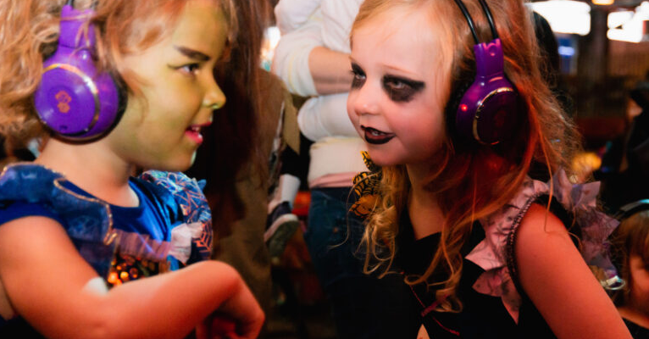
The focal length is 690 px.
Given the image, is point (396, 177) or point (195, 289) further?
point (396, 177)

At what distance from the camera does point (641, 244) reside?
2.10 metres

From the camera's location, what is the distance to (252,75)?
1.45 meters

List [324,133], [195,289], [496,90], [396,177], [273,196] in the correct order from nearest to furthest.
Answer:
1. [195,289]
2. [496,90]
3. [396,177]
4. [324,133]
5. [273,196]

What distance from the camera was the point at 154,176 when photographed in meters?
1.18

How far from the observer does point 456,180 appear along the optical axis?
1.18 metres

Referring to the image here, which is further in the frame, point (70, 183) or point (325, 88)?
point (325, 88)

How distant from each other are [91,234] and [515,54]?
2.33 feet

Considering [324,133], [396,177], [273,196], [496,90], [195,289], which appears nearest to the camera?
[195,289]

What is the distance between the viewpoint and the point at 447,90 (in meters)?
1.09

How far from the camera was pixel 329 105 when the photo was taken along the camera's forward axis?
1.62 m

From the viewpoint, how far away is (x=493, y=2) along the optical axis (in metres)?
1.14

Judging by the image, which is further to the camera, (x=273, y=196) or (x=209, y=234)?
(x=273, y=196)

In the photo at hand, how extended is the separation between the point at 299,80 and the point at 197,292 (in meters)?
0.92

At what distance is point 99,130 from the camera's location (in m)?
0.84

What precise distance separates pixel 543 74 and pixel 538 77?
0.17 m

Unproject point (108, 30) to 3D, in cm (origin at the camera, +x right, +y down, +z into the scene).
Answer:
(-27, -17, 85)

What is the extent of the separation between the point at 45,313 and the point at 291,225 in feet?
4.40

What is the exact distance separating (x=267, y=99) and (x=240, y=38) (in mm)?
598

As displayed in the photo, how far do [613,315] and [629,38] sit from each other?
34.8 feet

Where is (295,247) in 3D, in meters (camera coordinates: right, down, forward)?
(-0.20, 0.53, 4.71)

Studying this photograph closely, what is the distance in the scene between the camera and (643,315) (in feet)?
6.95

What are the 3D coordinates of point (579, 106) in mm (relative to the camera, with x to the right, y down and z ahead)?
(3929, -974, 10664)
